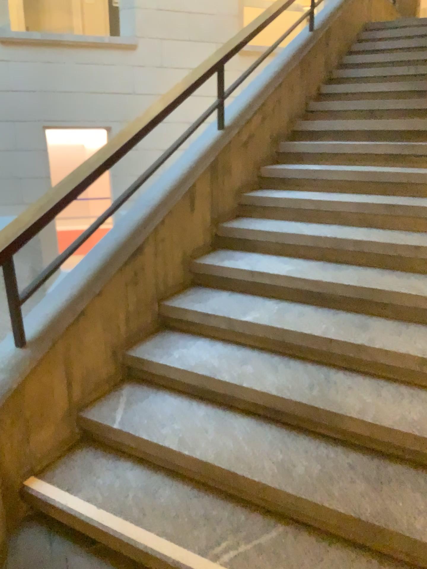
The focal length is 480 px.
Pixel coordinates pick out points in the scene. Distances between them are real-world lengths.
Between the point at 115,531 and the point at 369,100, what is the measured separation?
3697mm

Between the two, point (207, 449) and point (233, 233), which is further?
point (233, 233)

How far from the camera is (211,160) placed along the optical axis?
2896 millimetres

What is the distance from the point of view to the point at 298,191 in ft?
10.4

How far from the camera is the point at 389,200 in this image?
291cm

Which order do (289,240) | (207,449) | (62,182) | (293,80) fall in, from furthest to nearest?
(293,80) → (289,240) → (62,182) → (207,449)

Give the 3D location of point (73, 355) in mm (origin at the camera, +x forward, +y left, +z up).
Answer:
(2037, 593, -330)

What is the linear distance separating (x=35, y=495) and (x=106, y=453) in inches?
12.6

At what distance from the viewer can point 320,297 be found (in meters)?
2.42

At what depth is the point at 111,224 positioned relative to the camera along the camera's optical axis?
8.23ft

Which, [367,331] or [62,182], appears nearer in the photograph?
[62,182]

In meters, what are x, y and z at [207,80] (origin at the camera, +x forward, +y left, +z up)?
(2.84, 0.03, 1.18)

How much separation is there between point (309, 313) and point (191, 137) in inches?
49.2

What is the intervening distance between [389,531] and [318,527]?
9.9 inches

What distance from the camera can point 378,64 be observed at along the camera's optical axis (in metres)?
4.58

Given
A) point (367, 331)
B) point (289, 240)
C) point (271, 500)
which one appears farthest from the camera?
point (289, 240)

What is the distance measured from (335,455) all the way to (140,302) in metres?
1.17

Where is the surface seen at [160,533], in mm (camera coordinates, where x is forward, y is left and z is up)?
(1637, 179, -874)

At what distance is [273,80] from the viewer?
3619mm

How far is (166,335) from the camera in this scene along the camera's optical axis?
2.50 meters

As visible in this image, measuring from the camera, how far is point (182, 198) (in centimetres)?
264

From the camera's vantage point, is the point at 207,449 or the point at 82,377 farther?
the point at 82,377

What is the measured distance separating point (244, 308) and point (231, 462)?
0.84m
